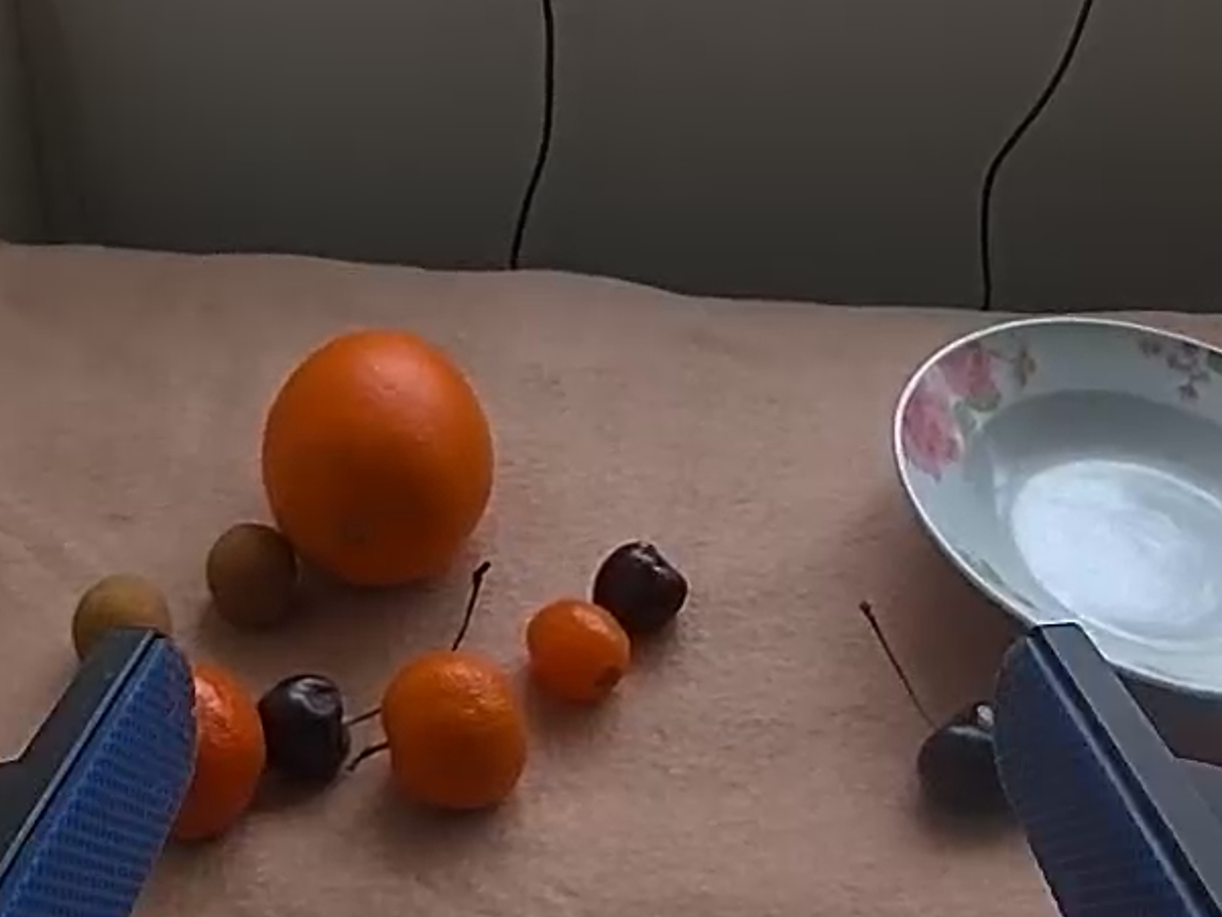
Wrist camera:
Quick check: width of the big orange at (377,448)? 0.063 m
Of the floral plate at (1133,484) and the big orange at (377,448), which has the smaller depth? the big orange
